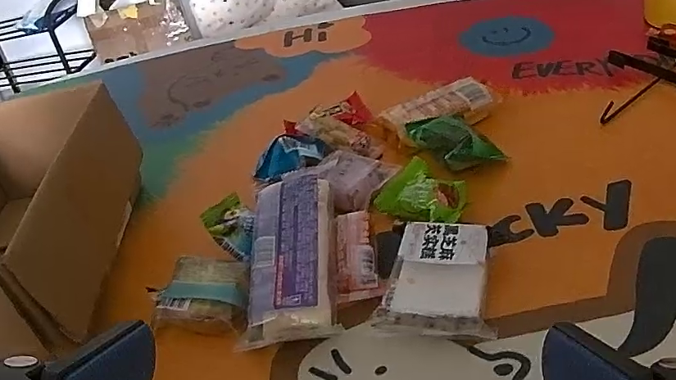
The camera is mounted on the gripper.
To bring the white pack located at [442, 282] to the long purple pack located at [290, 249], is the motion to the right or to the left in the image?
left

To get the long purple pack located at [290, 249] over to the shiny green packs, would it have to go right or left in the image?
right

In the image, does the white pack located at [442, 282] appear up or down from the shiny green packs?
down

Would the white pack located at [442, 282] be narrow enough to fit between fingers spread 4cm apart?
no

